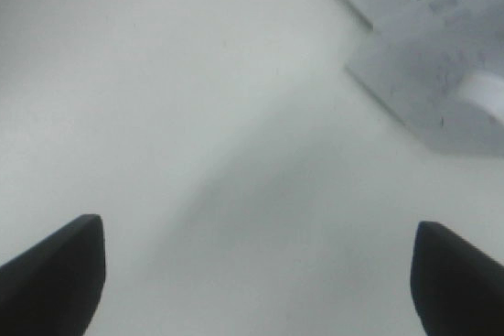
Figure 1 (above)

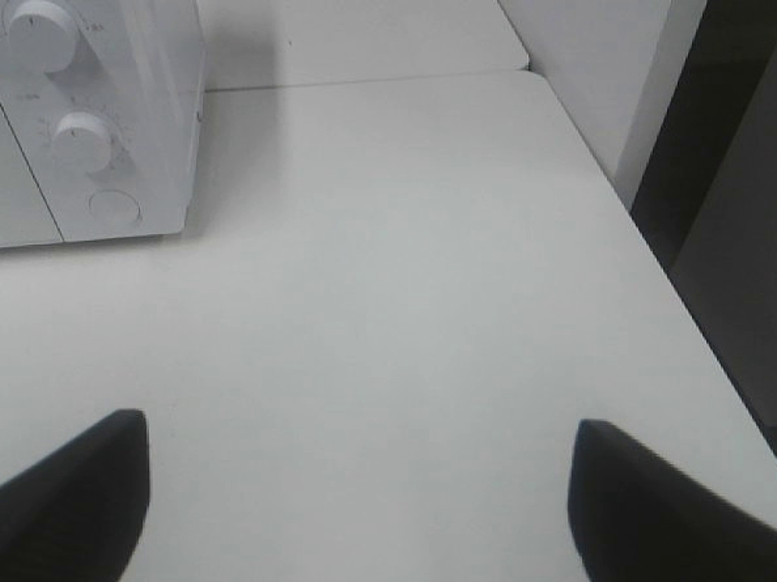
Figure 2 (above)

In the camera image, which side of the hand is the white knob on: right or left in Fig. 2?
left
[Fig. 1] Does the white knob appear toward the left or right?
right
